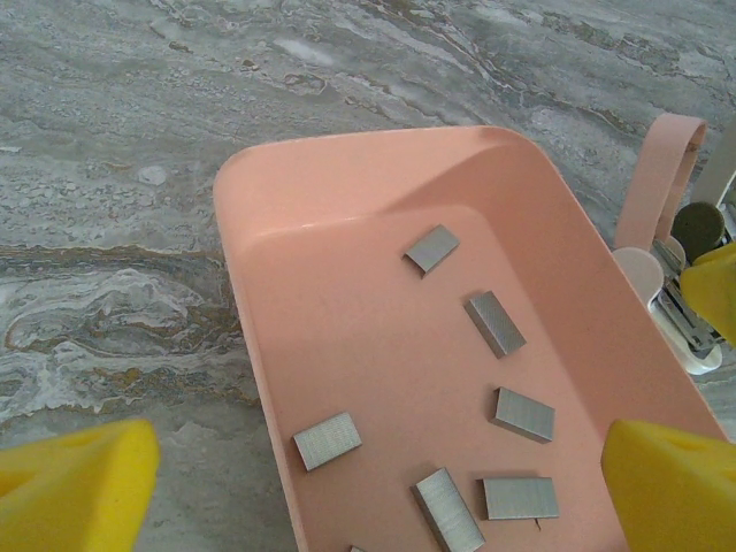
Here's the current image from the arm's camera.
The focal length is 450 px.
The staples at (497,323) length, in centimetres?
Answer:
About 3 cm
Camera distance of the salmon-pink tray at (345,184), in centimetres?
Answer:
About 18 cm
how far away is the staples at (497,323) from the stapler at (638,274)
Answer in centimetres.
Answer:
About 7 cm
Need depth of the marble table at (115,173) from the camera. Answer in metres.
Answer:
About 0.18 m
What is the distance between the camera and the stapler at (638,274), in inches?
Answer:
About 8 in
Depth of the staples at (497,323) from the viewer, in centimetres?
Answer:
About 18 cm
